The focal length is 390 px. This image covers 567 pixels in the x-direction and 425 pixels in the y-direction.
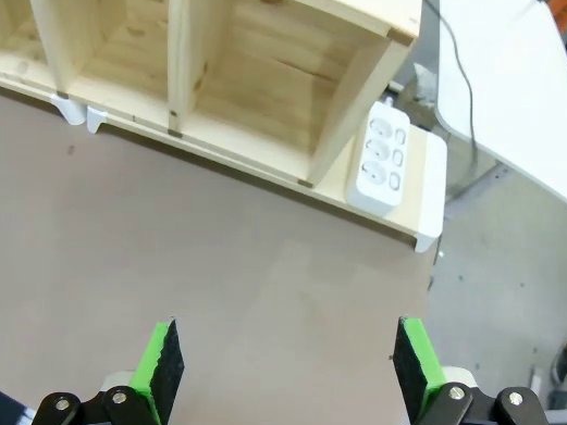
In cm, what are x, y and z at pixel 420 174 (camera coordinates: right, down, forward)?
(22.0, -6.2, 60.4)

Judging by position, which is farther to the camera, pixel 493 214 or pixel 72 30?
pixel 493 214

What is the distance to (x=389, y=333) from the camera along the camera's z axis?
1.759 ft

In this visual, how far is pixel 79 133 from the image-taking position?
54.2 cm

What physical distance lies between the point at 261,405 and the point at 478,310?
58.75 inches

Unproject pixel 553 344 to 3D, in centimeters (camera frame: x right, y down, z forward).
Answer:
(144.5, 69.2, 166.9)

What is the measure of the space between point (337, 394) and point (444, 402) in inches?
17.42

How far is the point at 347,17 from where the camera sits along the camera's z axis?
0.946 ft

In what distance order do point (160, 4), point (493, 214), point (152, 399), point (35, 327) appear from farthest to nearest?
point (493, 214), point (160, 4), point (35, 327), point (152, 399)

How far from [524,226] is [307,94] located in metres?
1.87

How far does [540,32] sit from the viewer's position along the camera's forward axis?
3.757 feet

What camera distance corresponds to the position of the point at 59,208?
0.49 meters

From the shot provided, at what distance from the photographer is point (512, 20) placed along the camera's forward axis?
1095 millimetres

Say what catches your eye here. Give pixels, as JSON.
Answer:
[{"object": "cable", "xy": [457, 57]}]

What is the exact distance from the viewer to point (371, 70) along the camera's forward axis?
1.109 ft

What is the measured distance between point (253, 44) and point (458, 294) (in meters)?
1.48

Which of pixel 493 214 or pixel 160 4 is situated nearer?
pixel 160 4

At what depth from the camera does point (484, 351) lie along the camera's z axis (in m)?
1.54
